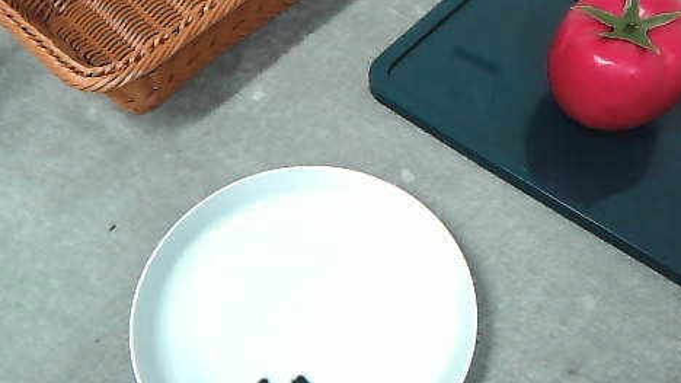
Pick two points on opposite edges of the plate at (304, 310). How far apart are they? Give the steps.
Physical size ≈ 18.5 cm
Edges: (132, 361), (472, 284)
Size in pixels = √((472 - 132)² + (361 - 284)²) = 349 px
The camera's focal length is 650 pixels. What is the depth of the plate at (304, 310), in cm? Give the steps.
Distance = focal length × physical size / size in pixels = 650 × 18.5 / 349 = 34.5 cm
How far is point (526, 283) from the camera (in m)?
0.359
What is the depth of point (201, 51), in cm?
45.8
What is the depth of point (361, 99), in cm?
44.4
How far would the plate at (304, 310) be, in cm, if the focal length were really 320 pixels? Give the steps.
Distance = focal length × physical size / size in pixels = 320 × 18.5 / 349 = 17.0 cm
